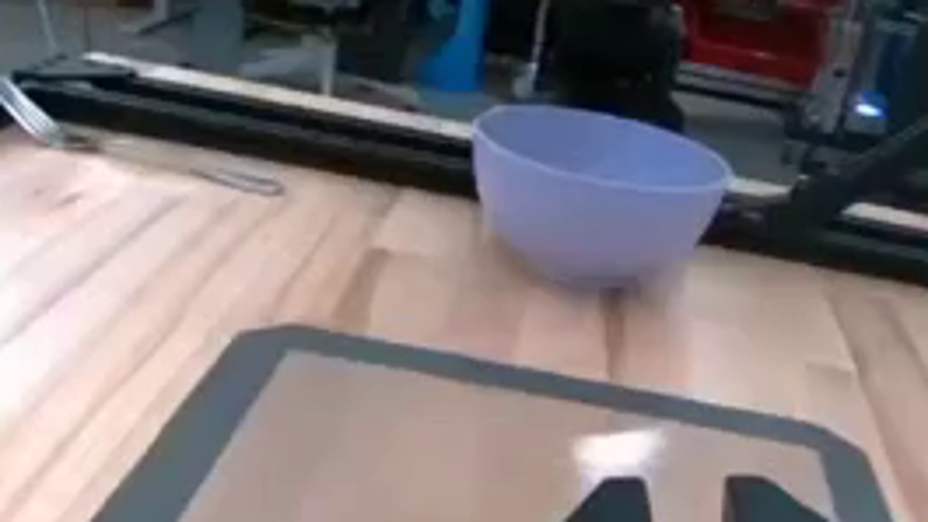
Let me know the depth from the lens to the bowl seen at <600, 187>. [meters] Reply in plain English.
I'd estimate 0.602 metres.
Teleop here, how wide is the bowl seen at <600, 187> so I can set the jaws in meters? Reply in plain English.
Roughly 0.132 metres.
